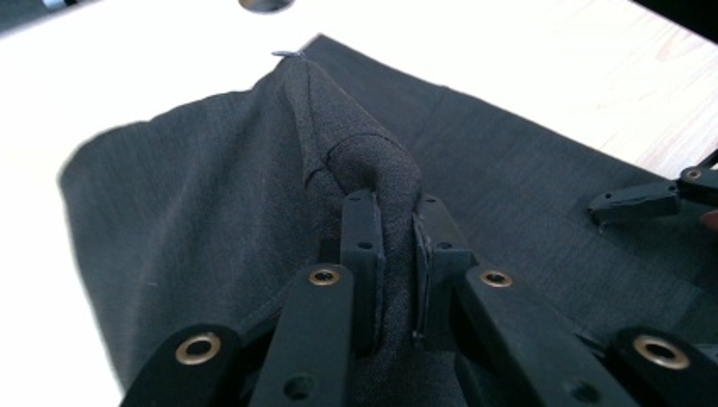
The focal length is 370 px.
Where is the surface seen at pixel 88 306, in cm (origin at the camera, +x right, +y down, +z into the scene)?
(-13.4, 5.1, 18.0)

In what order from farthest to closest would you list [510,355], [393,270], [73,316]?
[73,316] → [393,270] → [510,355]

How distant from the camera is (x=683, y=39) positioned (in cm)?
29.5

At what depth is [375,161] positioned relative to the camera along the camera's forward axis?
0.122m

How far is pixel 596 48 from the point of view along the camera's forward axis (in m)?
0.287

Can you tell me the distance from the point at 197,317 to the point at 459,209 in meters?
0.150

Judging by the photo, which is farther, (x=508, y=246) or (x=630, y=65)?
(x=630, y=65)

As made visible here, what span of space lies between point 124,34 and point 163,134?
4.58 inches

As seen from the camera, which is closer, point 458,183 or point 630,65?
point 458,183

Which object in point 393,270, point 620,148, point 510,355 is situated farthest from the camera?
point 620,148

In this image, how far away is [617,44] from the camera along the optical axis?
0.951 feet

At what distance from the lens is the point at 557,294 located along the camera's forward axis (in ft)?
0.627

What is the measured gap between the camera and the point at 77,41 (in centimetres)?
27.0

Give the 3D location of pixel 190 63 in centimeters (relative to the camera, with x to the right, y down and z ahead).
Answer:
(-12.1, -10.1, 26.3)

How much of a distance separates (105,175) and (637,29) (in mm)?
405

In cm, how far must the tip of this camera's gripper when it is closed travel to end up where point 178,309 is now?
12.3

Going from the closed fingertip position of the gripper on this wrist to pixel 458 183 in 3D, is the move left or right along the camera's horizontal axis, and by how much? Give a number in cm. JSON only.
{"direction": "right", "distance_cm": 5.0}

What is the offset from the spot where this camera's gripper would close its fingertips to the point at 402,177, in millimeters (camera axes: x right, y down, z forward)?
(4, -16, 3)

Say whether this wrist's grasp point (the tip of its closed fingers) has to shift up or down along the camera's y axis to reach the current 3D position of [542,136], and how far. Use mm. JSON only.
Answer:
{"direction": "up", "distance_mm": 52}

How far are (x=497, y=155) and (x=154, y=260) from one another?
20.5 cm

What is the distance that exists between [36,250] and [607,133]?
349mm

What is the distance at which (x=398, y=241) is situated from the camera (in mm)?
99

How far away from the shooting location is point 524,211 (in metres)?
0.214

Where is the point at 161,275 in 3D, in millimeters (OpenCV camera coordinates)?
(-97, 35, 180)

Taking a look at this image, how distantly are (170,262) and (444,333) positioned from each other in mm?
150

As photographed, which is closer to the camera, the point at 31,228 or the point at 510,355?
the point at 510,355

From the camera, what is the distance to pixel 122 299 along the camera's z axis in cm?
18.0
